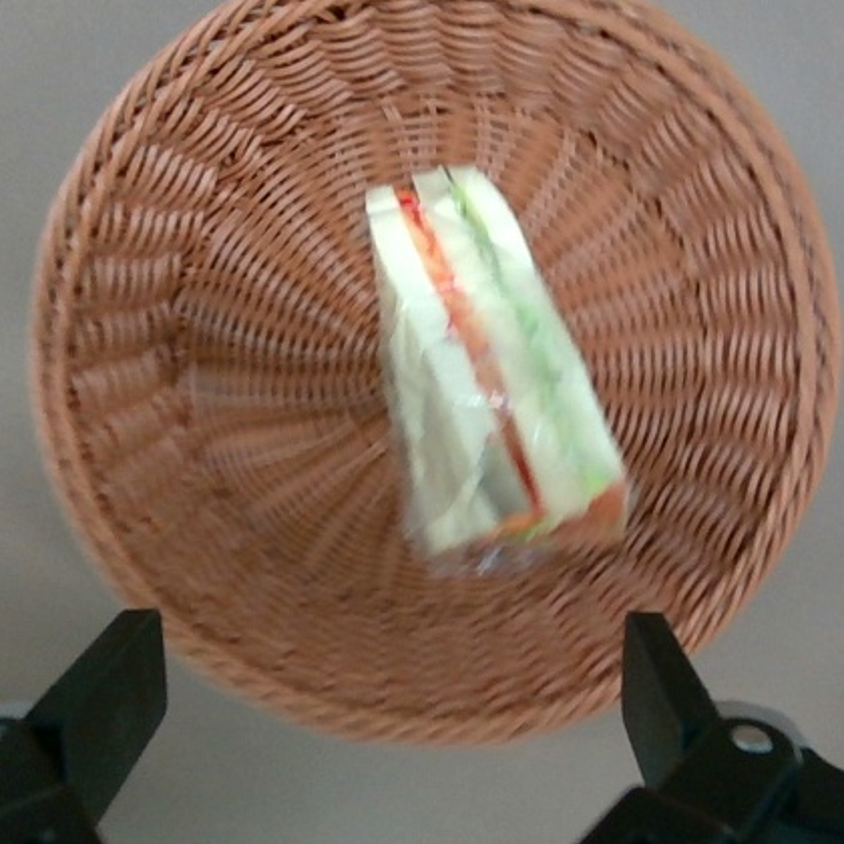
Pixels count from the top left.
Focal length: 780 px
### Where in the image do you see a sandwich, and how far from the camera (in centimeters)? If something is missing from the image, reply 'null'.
x=483, y=374, 23 centimetres

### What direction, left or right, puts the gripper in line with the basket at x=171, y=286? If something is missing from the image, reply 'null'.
For alignment with the basket at x=171, y=286, the direction of travel is left.

